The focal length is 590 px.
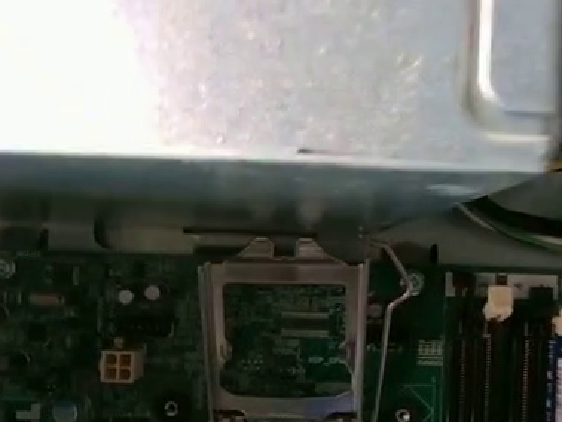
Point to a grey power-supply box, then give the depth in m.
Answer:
(216,39), 0.052 m

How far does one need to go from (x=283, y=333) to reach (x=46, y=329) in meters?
0.08

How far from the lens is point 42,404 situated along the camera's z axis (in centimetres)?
19.0

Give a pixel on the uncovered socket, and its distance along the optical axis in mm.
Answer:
[287,339], 189 mm

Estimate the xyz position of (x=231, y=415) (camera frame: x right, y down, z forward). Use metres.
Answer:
(-0.016, 0.064, 0.182)

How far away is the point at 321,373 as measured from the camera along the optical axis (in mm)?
187

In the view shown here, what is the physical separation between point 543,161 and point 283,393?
15.3 centimetres

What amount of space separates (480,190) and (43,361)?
0.17 m

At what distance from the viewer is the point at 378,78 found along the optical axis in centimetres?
5.1

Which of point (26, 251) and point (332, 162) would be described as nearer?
point (332, 162)

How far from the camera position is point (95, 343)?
191mm

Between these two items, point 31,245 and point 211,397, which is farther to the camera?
point 31,245

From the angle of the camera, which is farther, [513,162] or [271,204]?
[271,204]

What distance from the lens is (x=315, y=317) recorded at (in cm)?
18.9

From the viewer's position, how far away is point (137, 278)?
0.19 metres

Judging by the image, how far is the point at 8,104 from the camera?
53mm

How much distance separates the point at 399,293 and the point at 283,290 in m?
0.04

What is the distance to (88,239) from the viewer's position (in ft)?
0.67

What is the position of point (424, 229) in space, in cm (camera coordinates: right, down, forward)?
(4.9, 0.6, 19.9)
